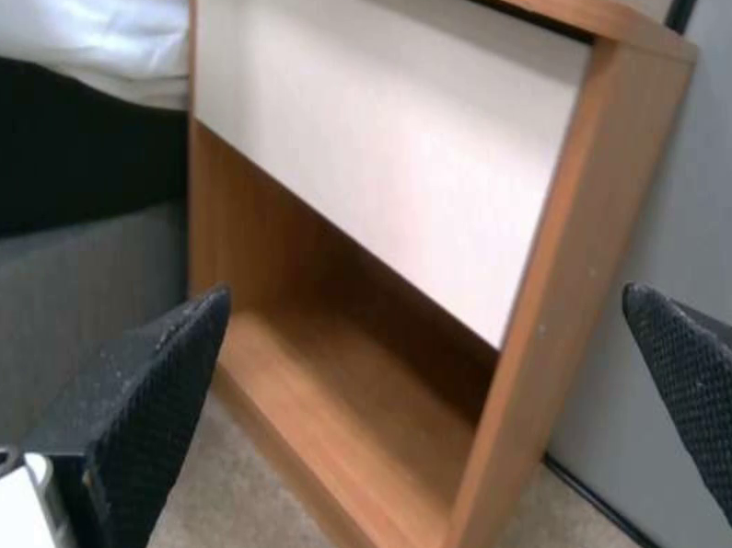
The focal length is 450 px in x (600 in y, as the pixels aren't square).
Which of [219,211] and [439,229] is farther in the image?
[219,211]

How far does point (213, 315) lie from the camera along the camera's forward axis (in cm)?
10.9

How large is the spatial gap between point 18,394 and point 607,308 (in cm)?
72.0

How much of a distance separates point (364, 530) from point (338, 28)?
375 millimetres

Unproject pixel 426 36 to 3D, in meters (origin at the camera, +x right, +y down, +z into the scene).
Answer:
(0.046, -0.133, 0.338)

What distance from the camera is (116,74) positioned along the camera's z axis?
0.450 meters

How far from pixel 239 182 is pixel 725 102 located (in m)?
0.586

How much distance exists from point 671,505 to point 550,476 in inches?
7.12

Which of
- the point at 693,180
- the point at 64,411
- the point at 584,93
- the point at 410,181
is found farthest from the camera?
the point at 693,180

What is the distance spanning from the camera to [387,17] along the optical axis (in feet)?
1.157

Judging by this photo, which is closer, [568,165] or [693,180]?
[568,165]

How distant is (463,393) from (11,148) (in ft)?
1.857

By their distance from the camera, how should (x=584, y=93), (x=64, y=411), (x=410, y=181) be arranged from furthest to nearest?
1. (x=410, y=181)
2. (x=584, y=93)
3. (x=64, y=411)

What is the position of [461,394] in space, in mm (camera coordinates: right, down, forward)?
(143, 135, 664)

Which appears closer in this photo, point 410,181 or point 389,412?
point 410,181

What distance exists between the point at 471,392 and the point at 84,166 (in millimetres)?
533

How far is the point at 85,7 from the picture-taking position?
40.3 cm

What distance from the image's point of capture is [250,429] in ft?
1.891

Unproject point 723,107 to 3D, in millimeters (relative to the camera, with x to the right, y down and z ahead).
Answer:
(411, -144, 498)

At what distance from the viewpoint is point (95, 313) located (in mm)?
529

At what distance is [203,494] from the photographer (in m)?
0.518

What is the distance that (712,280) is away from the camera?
54.6 cm

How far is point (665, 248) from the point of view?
1.865 feet
